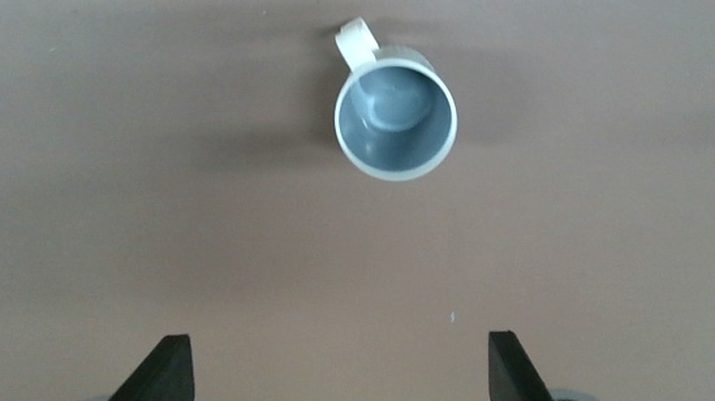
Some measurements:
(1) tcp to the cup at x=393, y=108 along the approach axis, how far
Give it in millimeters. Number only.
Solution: 277
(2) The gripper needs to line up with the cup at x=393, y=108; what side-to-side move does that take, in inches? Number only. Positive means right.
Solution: 1.1
